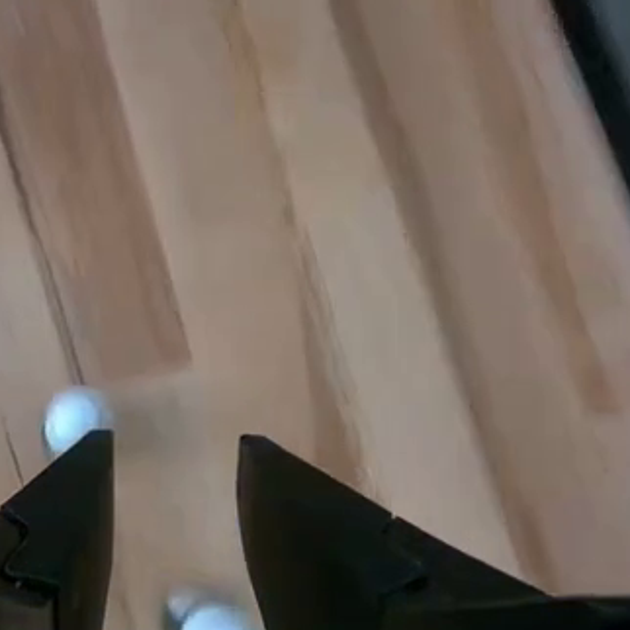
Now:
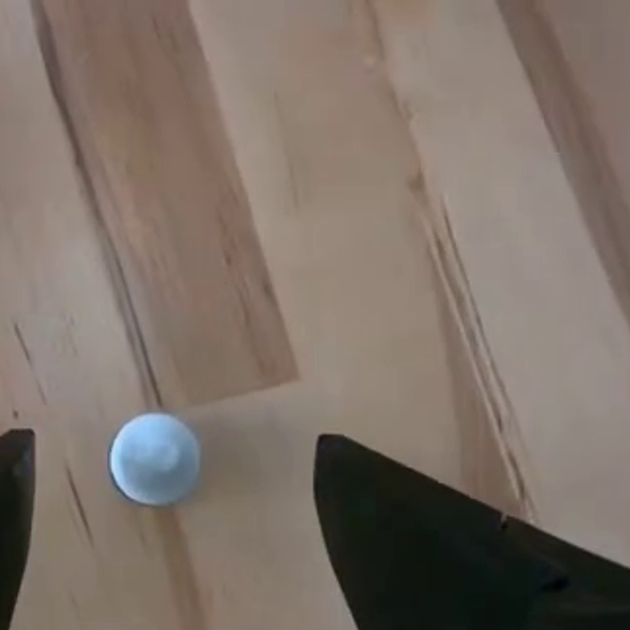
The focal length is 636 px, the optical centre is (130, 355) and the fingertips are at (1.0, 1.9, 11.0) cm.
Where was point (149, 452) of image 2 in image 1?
[74, 418]
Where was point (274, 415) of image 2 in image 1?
[173, 389]
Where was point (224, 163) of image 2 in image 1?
[135, 188]
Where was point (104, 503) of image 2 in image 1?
[36, 458]
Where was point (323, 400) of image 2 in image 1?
[211, 378]
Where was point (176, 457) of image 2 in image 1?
[96, 413]
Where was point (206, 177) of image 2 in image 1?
[121, 198]
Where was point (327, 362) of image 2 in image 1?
[215, 350]
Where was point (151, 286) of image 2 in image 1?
[75, 284]
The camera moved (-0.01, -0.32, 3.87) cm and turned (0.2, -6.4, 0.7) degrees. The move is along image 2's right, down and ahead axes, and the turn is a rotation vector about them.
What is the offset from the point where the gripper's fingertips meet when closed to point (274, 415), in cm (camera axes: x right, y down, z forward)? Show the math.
In image 1: (173, 389)
Lens distortion: small
With the camera's turn undone = (173, 389) rotated by (-0.2, 6.4, -0.7) degrees = (246, 391)
Disparity in x = 246 - 274 = -28 px
Pixels from centre = 246 - 130 = 116 px
Depth = (focal length * move right - pixels from centre * move ahead) / disparity = (636 * (-0.01) - 116 * 3.87) / (-28) = (-6.36 - 448.92) / (-28) = -455.28 / (-28) = 16.3 cm
Right of the camera = (x - centre x) * depth / focal length = (274 - 130) * 16.3 / 636 = 3.7 cm
Down from the camera = (y - centre y) * depth / focal length = (415 - 355) * 16.3 / 636 = 1.5 cm
From the fingertips = (right, down, depth) - fingertips = (3.7, 1.5, 16.3) - (1.0, 1.9, 11.0) = (2.7, -0.4, 5.3) cm
Would the fingertips close on that exact spot? no
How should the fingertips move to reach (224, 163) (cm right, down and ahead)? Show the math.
In image 1: (135, 188)
Lens distortion: small
With the camera's turn undone = (135, 188) rotated by (-0.2, 6.4, -0.7) degrees = (204, 189)
Disparity in y = 189 - 163 = 26 px
Pixels from centre = 189 - 355 = -166 px
Depth = (focal length * move down - pixels from centre * move ahead) / disparity = (636 * (-0.32) - (-166) * 3.87) / 26 = (-203.52 - (-642.42)) / 26 = 438.9 / 26 = 16.9 cm
Right of the camera = (x - centre x) * depth / focal length = (224 - 130) * 16.9 / 636 = 2.5 cm
Down from the camera = (y - centre y) * depth / focal length = (163 - 355) * 16.9 / 636 = -5.1 cm
From the fingertips = (right, down, depth) - fingertips = (2.5, -5.1, 16.9) - (1.0, 1.9, 11.0) = (1.5, -7.0, 5.9) cm
Would the fingertips close on that exact spot? no
